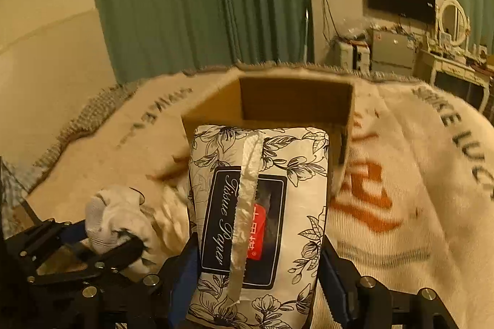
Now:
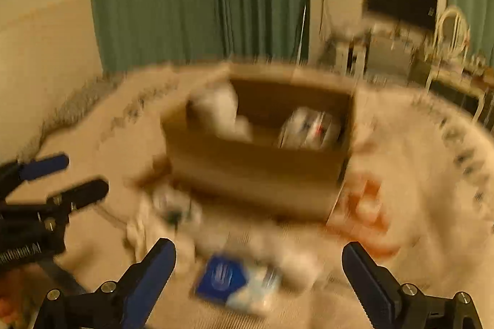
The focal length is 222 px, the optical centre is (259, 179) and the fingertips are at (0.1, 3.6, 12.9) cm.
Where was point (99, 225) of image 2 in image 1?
[129, 216]
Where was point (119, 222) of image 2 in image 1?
[146, 211]
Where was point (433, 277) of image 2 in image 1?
[434, 244]
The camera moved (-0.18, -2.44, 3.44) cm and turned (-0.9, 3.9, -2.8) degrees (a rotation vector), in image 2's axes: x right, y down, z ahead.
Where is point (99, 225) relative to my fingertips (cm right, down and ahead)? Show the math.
In image 1: (129, 216)
Lens distortion: too large to triangulate
Estimated depth ≈ 23.9 cm
Right of the camera ≈ -21.5 cm
Down from the camera ≈ 6.2 cm
Offset = (right, down, depth) - fingertips = (-21.5, 6.2, 23.9) - (0.1, 3.6, 12.9) = (-21.6, 2.6, 11.0) cm
Would closing now pinch that exact spot? no
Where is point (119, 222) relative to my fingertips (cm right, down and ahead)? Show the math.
In image 1: (146, 211)
Lens distortion: too large to triangulate
Estimated depth ≈ 25.6 cm
Right of the camera ≈ -19.0 cm
Down from the camera ≈ 5.8 cm
Offset = (right, down, depth) - fingertips = (-19.0, 5.8, 25.6) - (0.1, 3.6, 12.9) = (-19.1, 2.2, 12.7) cm
Would closing now pinch that exact spot? no
